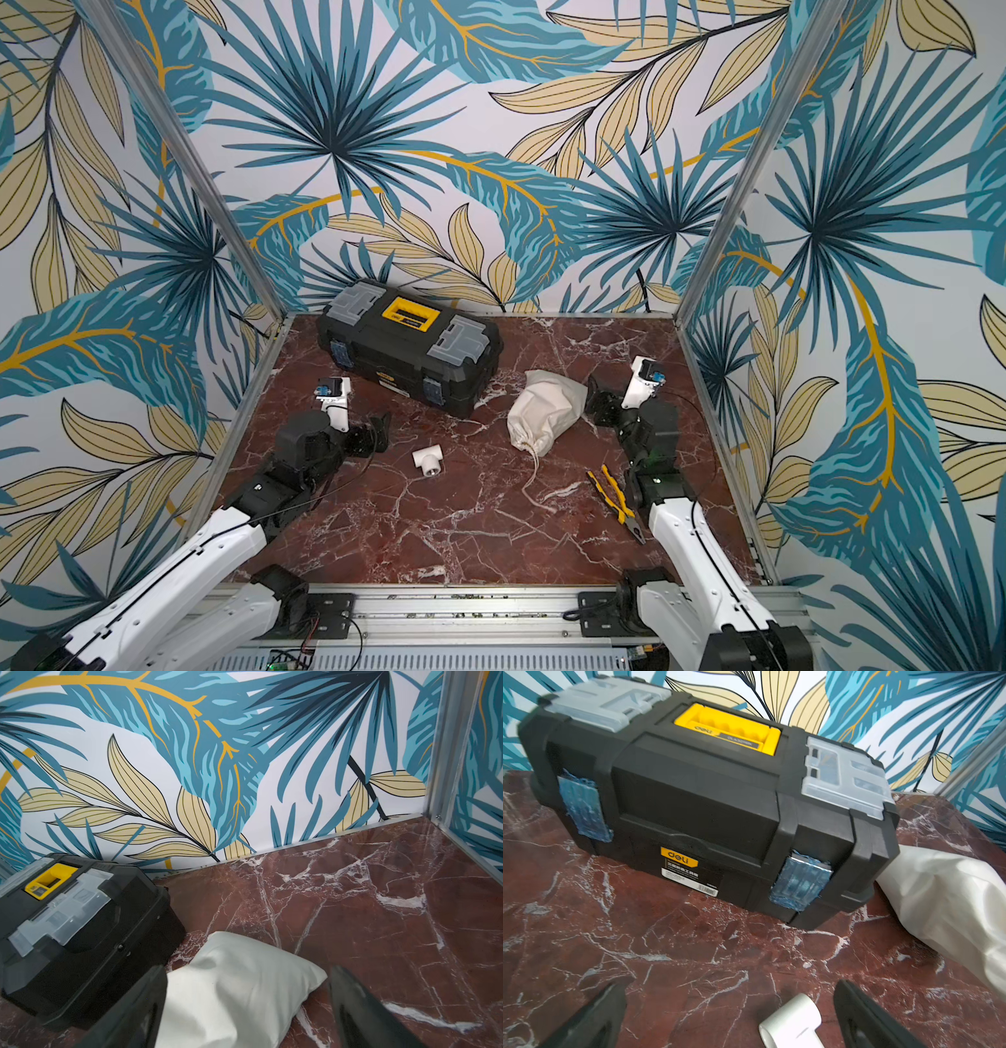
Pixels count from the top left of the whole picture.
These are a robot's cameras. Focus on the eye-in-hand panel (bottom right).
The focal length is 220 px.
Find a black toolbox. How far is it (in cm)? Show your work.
Position in the image: (703, 799)
Opposite edges: (519, 723), (892, 862)
Apparent span = √((892 - 519)² + (862 - 723)²) = 398 px
Actual span ≈ 37.9 cm
Distance = focal length · actual span / apparent span = 220 · 37.9 / 398 = 20.9 cm
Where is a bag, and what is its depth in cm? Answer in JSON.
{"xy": [958, 914], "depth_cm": 26.4}
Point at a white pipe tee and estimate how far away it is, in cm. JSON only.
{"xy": [792, 1029], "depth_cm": 22.3}
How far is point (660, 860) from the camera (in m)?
0.297
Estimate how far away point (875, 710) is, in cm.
49.2
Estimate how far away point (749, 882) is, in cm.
27.2
